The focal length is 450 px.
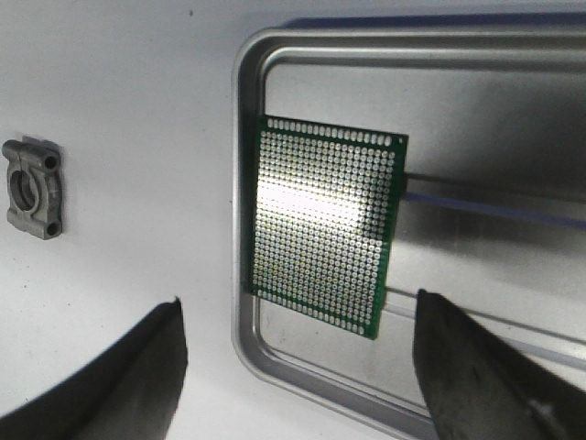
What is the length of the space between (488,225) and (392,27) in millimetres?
71

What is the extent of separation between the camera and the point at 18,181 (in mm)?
273

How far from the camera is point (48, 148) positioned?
26.0 centimetres

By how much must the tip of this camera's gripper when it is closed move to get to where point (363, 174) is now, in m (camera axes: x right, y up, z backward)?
(0.023, 0.045, -0.046)

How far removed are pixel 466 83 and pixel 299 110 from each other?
2.33 inches

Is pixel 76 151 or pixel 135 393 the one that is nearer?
pixel 135 393

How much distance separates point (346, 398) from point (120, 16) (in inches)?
7.73

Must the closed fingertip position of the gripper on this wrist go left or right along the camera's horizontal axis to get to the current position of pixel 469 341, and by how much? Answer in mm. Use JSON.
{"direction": "right", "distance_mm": 32}

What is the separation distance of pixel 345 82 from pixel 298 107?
21 millimetres

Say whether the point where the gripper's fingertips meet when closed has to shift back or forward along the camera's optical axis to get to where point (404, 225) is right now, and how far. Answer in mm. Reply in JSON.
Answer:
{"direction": "forward", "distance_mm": 44}

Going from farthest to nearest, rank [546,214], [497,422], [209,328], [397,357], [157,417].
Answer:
[209,328] > [397,357] > [546,214] > [157,417] > [497,422]

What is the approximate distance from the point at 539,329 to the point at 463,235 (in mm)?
38

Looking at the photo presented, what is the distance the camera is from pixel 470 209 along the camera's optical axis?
14.8 cm

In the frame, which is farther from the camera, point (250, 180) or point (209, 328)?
point (209, 328)

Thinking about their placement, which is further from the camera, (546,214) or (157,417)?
(546,214)

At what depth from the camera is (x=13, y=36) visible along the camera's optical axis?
25.3 cm

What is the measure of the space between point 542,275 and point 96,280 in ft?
0.76

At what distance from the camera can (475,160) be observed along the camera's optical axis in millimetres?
143

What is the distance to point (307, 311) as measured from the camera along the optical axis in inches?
7.48

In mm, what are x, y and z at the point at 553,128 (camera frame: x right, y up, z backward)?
(76, 23, -131)

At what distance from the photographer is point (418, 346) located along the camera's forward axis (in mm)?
112

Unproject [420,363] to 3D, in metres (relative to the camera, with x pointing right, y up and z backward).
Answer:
(0.032, -0.038, -0.111)

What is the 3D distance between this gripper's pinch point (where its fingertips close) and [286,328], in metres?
0.09

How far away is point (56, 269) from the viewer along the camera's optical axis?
0.941ft

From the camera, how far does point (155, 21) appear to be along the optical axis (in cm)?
19.9

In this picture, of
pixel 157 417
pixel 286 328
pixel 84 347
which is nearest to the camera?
pixel 157 417

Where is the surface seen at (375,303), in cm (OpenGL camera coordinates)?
(3.3, -3.6, -17.3)
